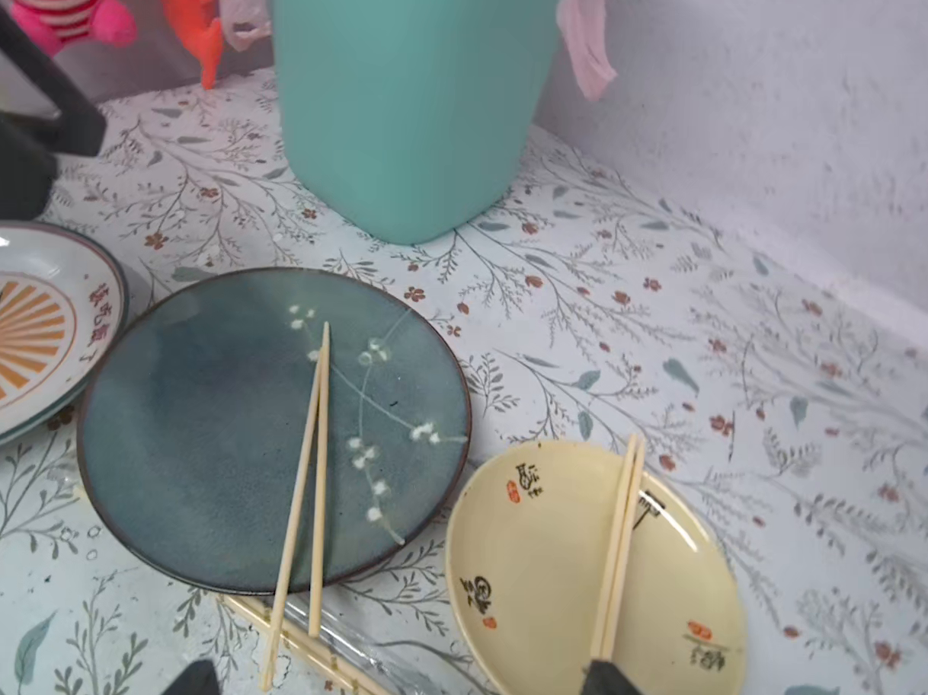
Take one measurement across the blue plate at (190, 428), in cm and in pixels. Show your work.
True span ≈ 21.1 cm
Edge pixels: (80, 463), (467, 395)
Apparent span = sqrt((467 - 80)^2 + (463 - 395)^2) = 393 px
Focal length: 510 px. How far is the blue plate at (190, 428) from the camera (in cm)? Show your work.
Depth = focal length * true span / apparent span = 510 * 21.1 / 393 = 27.4 cm
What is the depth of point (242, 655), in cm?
23.6
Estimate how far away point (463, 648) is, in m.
0.249
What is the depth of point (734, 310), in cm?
44.4
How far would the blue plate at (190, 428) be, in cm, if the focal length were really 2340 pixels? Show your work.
Depth = focal length * true span / apparent span = 2340 * 21.1 / 393 = 125.6 cm
